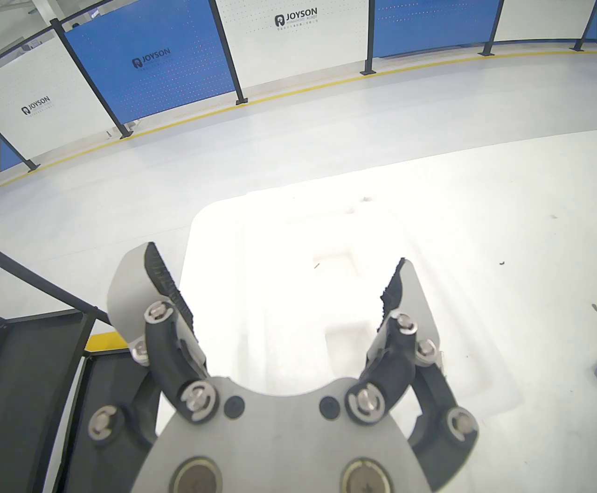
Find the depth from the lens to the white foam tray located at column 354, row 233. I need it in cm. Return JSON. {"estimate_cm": 27}
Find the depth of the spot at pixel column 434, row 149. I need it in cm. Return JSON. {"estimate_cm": 140}
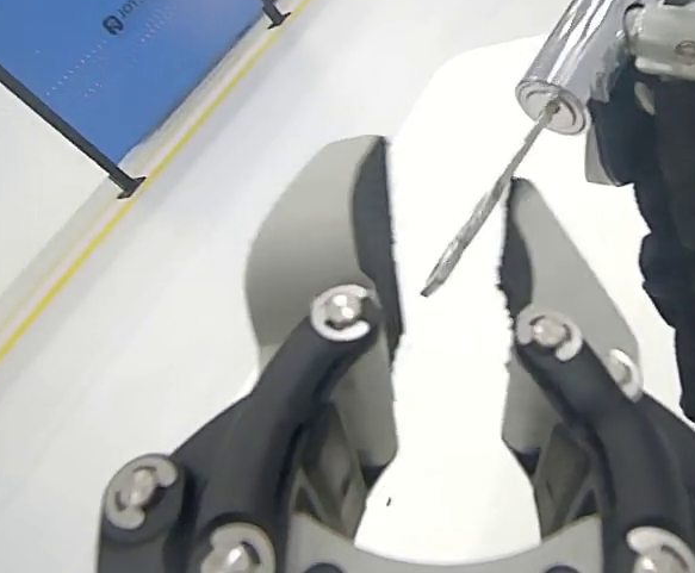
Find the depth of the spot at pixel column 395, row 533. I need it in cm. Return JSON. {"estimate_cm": 43}
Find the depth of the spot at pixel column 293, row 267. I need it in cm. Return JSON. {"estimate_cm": 11}
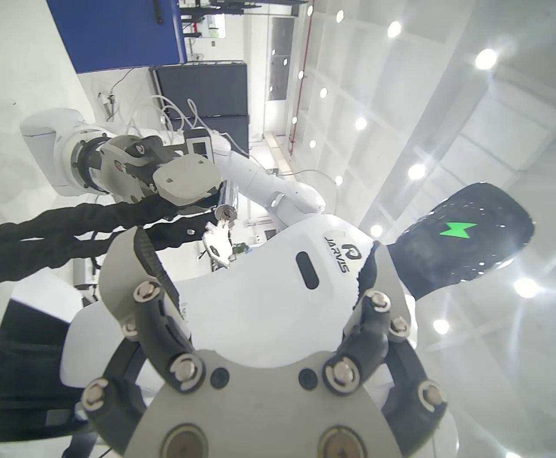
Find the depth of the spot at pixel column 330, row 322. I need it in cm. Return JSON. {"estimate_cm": 30}
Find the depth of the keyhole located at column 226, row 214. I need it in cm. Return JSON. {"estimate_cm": 18}
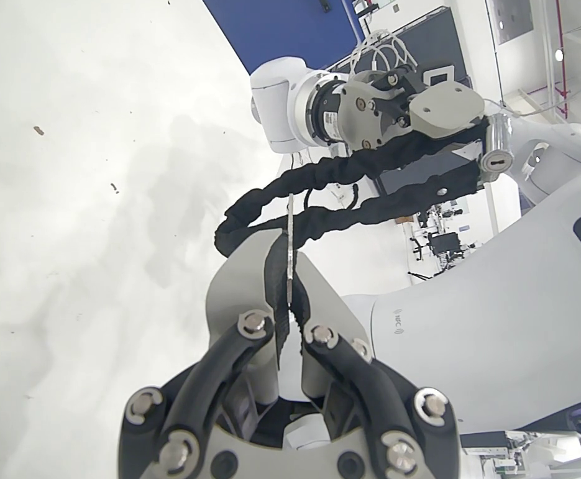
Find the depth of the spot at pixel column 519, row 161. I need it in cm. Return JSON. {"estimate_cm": 47}
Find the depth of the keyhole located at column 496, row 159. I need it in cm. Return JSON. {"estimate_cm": 20}
